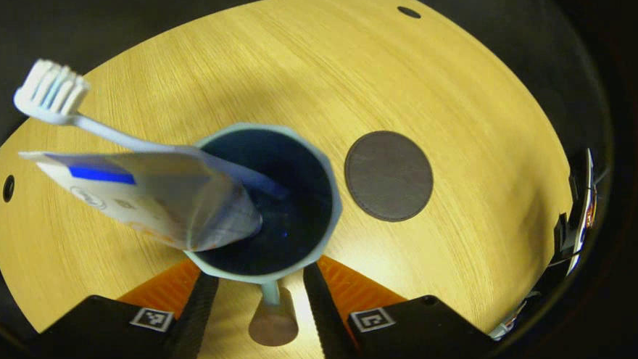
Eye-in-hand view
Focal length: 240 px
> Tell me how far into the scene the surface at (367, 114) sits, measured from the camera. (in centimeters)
About 32.2 centimeters.
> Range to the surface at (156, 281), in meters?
About 0.087 meters.
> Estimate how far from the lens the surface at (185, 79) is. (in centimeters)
About 29.5 centimeters.
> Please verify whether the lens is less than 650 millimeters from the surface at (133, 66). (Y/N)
Y.
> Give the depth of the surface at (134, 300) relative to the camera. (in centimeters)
About 6.6 centimeters.
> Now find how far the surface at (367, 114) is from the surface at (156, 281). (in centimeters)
About 32.7 centimeters.
